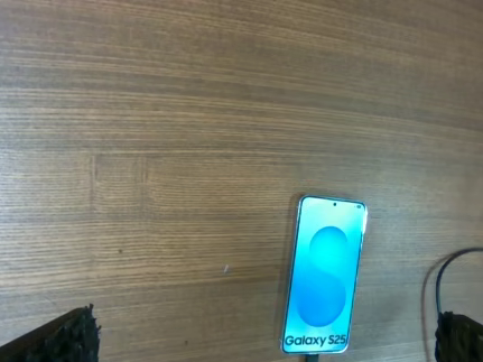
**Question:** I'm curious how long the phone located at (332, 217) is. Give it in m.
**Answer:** 0.146m

